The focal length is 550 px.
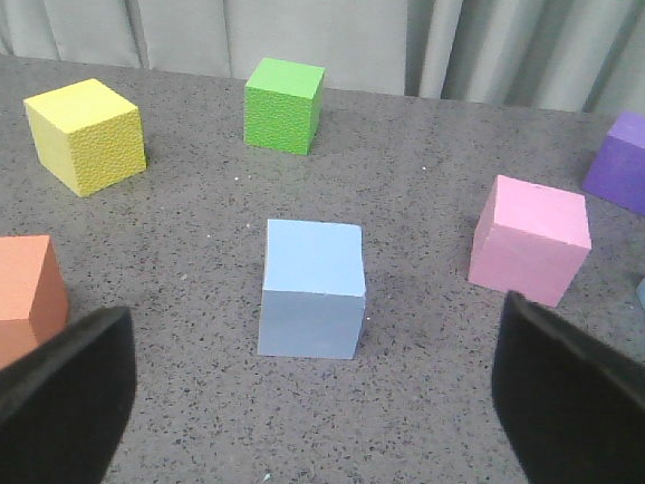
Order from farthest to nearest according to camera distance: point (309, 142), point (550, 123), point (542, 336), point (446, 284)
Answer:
point (550, 123), point (309, 142), point (446, 284), point (542, 336)

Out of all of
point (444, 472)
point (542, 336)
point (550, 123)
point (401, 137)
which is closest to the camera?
point (542, 336)

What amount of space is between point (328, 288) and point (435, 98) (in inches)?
14.99

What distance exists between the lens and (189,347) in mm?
341

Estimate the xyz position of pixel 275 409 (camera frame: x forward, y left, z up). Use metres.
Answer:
(0.317, 0.027, -0.095)

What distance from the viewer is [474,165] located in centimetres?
52.3

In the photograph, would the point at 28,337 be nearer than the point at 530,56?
Yes

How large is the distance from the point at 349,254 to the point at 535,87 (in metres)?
0.44

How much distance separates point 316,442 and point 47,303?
0.17 metres

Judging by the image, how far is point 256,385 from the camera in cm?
32.8

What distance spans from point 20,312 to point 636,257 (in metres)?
0.44

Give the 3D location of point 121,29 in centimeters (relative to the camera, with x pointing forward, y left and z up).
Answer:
(56.1, 21.0, 22.2)

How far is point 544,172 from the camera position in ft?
1.73

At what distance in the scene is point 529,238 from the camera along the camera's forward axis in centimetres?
36.5

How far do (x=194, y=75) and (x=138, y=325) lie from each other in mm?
343

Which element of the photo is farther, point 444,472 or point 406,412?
point 406,412

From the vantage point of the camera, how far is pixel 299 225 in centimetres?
34.2

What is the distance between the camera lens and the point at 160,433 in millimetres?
300

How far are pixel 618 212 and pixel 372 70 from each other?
11.15 inches

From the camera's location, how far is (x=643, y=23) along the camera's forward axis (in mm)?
593

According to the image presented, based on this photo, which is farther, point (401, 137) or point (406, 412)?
point (401, 137)

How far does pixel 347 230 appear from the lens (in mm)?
344

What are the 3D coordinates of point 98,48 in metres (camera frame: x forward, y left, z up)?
(0.577, 0.240, 0.207)
